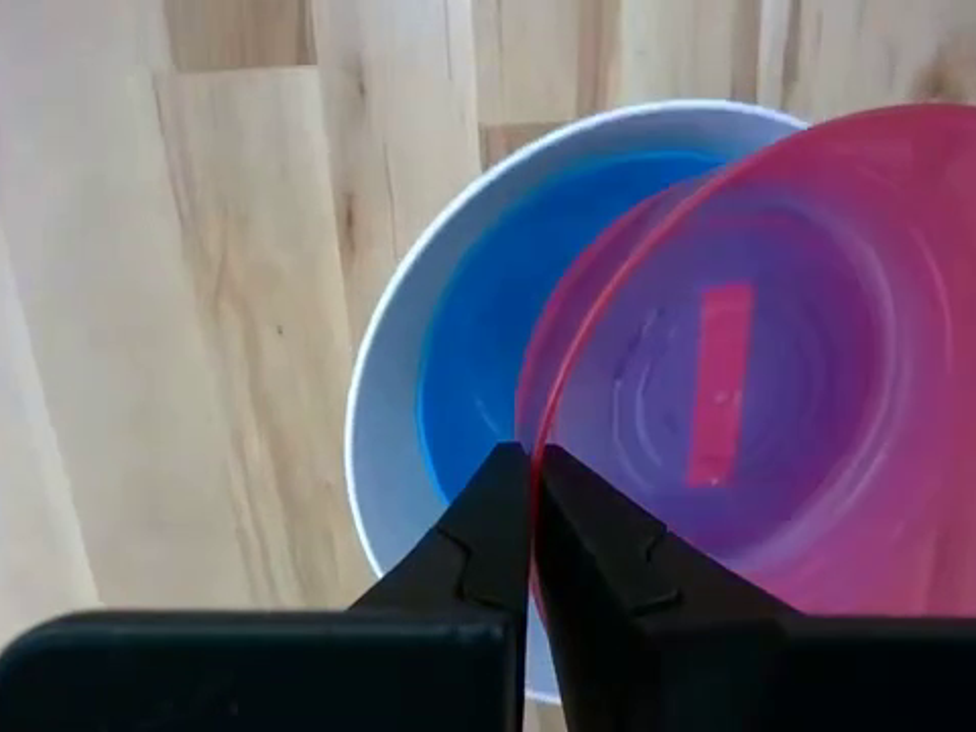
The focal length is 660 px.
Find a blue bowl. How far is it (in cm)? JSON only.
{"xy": [497, 346], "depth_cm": 16.0}
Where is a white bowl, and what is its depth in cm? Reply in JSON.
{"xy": [375, 409], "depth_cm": 15.0}
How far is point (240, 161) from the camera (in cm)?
18.4
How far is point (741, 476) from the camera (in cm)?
15.3
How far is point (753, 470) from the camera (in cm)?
15.3
